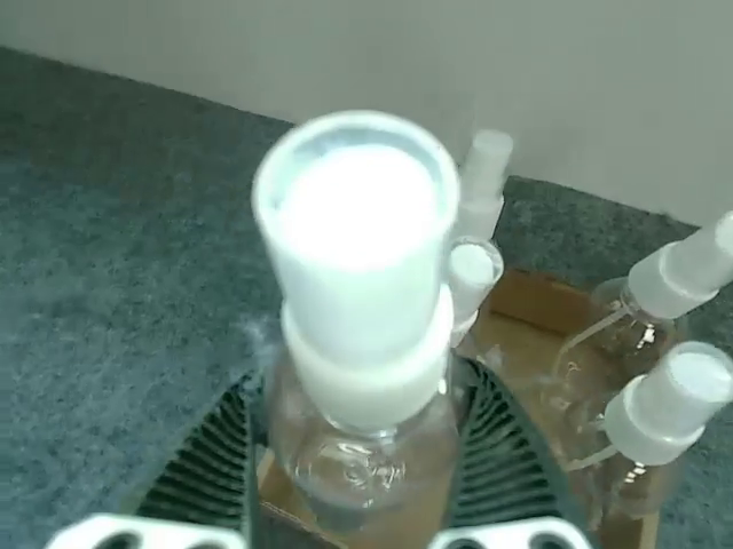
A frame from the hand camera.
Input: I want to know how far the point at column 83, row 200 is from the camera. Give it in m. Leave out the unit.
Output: 0.36
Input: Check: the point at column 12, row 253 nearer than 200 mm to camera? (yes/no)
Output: No.
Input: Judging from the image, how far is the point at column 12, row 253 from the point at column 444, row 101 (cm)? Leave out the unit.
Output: 30
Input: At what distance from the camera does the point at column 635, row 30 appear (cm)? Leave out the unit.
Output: 26
